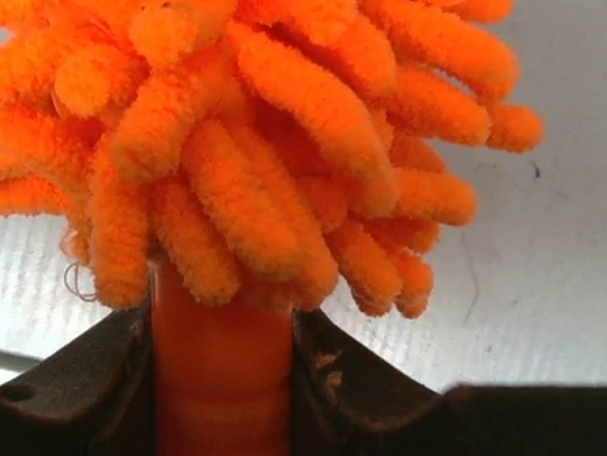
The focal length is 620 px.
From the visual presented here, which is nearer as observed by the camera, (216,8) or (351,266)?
(216,8)

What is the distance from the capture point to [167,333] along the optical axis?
9.5cm

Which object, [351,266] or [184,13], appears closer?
[184,13]

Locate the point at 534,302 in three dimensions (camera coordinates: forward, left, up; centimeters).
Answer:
(21.9, -7.7, -2.5)

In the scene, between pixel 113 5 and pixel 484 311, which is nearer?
pixel 113 5

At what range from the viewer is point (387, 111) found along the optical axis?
0.312 feet

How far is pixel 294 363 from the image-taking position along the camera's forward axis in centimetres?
10.0

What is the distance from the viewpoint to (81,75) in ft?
0.231

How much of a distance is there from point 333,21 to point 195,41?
0.71 inches

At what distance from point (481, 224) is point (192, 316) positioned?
0.468 feet

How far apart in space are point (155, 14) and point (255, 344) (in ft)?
0.164

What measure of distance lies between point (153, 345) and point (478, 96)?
0.065m

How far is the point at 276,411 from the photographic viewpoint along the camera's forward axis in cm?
9.9

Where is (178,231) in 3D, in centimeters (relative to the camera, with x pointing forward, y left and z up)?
(8.0, 1.6, -0.1)

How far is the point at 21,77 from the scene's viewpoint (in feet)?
0.242

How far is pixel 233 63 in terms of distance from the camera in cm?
8.1

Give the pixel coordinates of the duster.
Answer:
(234, 66)

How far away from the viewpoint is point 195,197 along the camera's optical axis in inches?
3.18
